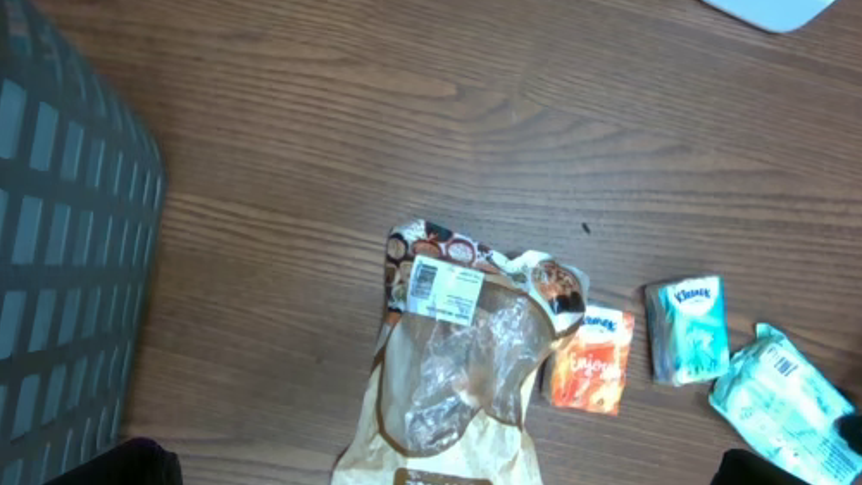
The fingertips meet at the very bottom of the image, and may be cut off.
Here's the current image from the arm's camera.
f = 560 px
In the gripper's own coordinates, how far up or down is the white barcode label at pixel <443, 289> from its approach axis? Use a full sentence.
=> The TCP, moving up or down in the gripper's own frame to center on the white barcode label at pixel <443, 289>, needs to go 4.0 inches down.
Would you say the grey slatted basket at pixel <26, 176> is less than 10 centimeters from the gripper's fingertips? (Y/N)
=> N.
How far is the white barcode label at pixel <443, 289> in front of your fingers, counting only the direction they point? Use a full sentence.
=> Along the gripper's pointing direction, the white barcode label at pixel <443, 289> lies ahead of the fingertips by 10.4 inches.
